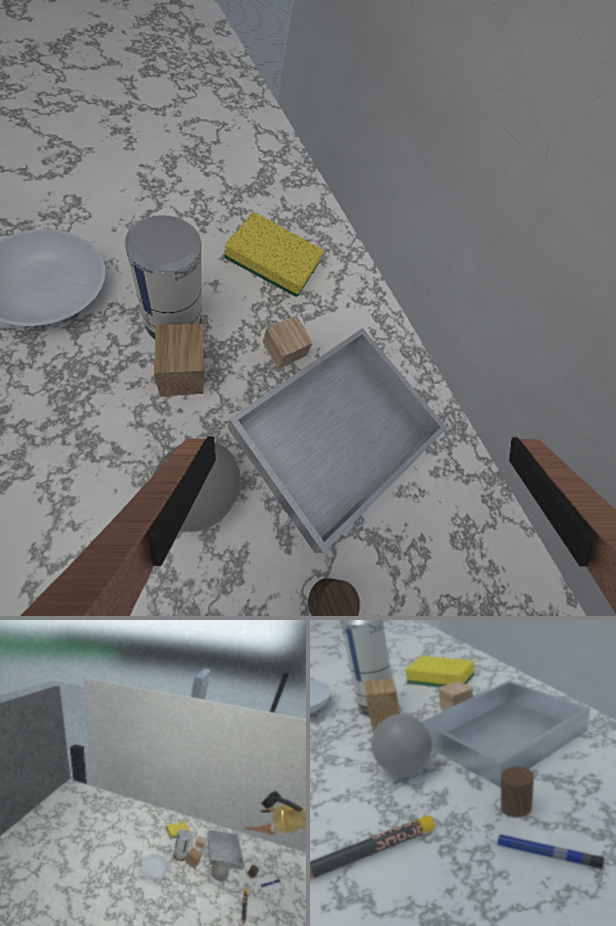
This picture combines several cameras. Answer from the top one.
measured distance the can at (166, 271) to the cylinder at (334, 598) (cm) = 27.1
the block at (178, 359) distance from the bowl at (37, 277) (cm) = 18.3
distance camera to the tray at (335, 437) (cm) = 40.7
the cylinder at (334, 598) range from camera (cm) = 31.0
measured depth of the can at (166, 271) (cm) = 31.4
